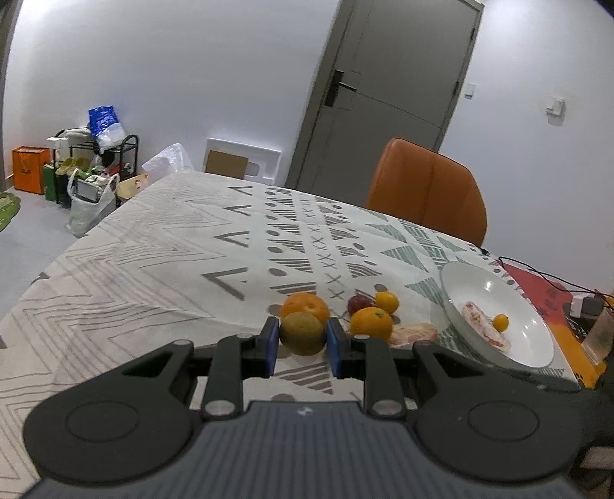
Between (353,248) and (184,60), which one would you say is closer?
(353,248)

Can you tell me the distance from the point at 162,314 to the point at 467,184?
3.129ft

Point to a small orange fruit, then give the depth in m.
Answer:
[501,322], 0.308 m

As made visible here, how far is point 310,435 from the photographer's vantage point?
51 mm

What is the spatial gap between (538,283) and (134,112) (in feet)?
6.968

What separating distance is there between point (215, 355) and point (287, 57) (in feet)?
5.566

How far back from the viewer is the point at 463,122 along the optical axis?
1.397 metres

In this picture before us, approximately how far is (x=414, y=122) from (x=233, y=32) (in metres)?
1.220

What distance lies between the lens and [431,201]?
844 mm

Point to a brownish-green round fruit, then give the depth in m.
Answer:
[301,332], 0.133 m

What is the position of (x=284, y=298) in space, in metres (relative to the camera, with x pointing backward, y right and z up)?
(-0.272, -0.019, -0.040)

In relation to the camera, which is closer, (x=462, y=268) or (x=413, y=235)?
(x=462, y=268)

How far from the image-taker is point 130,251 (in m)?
0.257

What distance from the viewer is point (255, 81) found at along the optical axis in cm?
139.5

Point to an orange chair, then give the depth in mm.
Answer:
(429, 188), 833 mm

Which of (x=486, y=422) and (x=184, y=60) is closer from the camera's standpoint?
(x=486, y=422)

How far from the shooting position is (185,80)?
1.341 metres

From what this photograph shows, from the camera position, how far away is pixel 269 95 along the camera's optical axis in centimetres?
144.6

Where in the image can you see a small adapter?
(583, 306)

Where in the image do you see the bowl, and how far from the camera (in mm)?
(537, 337), 292 mm

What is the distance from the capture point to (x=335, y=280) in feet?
1.019

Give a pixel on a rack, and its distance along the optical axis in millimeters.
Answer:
[136, 140], 1449 millimeters

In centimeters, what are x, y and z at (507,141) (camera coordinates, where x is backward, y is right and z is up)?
(-104.6, 98.8, 55.6)
